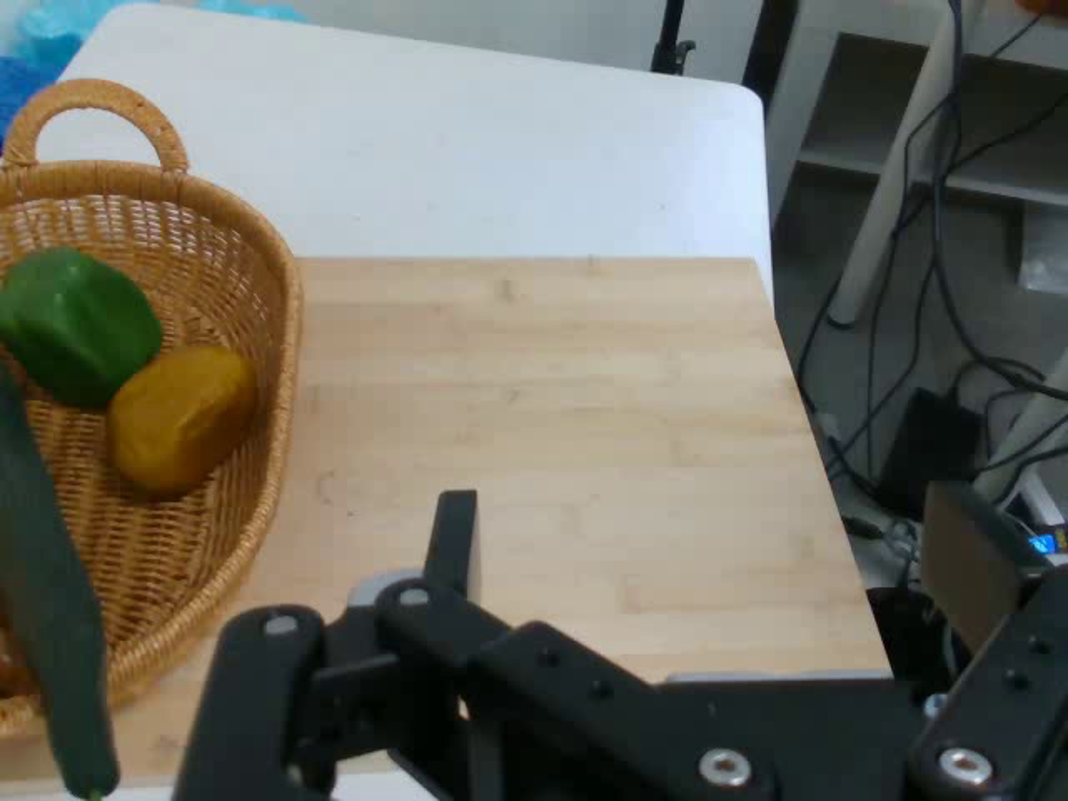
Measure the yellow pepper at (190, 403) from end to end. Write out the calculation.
Actual size ≈ 8.8 cm
Edges: (122, 472), (239, 355)
Size in pixels = sqrt((239 - 122)^2 + (472 - 355)^2) = 165 px
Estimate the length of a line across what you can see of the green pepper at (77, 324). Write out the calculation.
Actual size ≈ 8.6 cm
Edges: (16, 263), (129, 376)
Size in pixels = sqrt((129 - 16)^2 + (376 - 263)^2) = 160 px
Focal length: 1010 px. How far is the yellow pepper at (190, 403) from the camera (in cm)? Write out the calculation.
Depth = focal length * actual size / size in pixels = 1010 * 8.8 / 165 = 53.9 cm
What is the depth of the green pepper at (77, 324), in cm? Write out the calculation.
Depth = focal length * actual size / size in pixels = 1010 * 8.6 / 160 = 54.3 cm
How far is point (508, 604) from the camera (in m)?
0.546
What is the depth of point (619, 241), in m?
0.773
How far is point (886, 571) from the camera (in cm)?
127.9
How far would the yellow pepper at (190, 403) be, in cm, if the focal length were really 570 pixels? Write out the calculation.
Depth = focal length * actual size / size in pixels = 570 * 8.8 / 165 = 30.4 cm
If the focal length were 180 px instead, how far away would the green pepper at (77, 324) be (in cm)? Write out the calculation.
Depth = focal length * actual size / size in pixels = 180 * 8.6 / 160 = 9.7 cm
